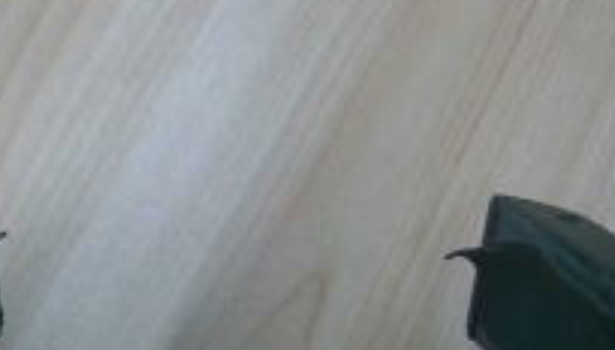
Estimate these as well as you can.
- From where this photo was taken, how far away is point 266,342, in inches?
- approx. 4.9 inches
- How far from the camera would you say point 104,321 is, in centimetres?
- approx. 12.6 centimetres
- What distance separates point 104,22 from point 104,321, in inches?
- approx. 3.0 inches
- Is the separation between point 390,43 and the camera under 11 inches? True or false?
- true
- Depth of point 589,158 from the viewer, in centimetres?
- approx. 13.8 centimetres
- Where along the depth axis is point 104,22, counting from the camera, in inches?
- approx. 6.3 inches
